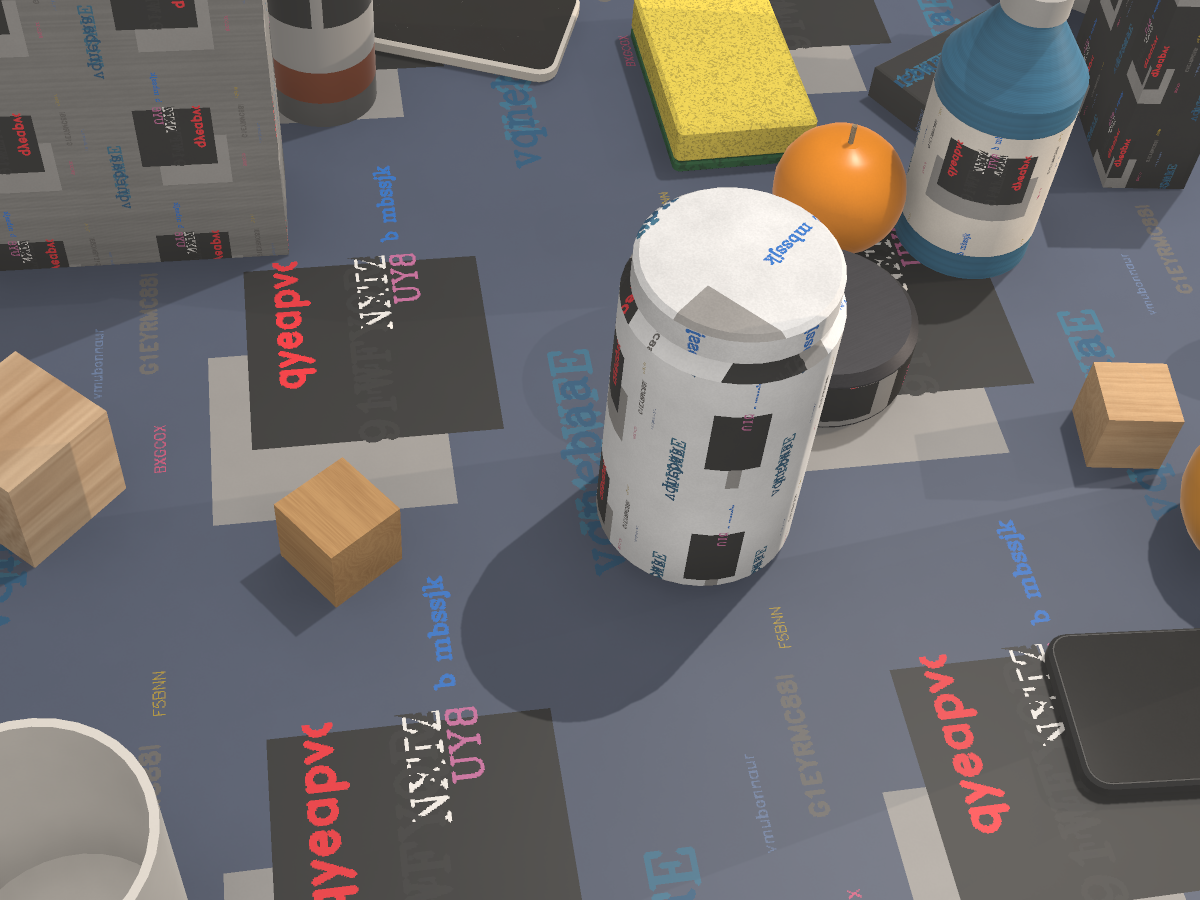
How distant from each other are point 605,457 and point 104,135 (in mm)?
256

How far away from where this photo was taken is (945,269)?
0.801 m

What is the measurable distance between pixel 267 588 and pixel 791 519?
0.213 metres

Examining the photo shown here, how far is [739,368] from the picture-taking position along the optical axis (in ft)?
1.894

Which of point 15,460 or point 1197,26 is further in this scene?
point 1197,26

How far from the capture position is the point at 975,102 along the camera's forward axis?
2.387 feet

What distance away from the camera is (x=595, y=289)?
0.782 meters

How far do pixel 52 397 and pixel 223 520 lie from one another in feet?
0.274

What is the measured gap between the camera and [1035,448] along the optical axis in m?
0.741

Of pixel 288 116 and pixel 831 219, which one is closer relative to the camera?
pixel 831 219

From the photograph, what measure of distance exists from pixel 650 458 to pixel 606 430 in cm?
3.5

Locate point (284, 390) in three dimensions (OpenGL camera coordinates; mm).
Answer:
(-138, 26, -732)

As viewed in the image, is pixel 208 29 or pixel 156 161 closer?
pixel 208 29

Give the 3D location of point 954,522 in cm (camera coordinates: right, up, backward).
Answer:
(15.0, -3.1, -71.2)

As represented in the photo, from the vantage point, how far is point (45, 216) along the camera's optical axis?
0.741 meters

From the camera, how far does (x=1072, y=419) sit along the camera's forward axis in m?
0.752

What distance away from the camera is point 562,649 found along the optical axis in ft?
2.167
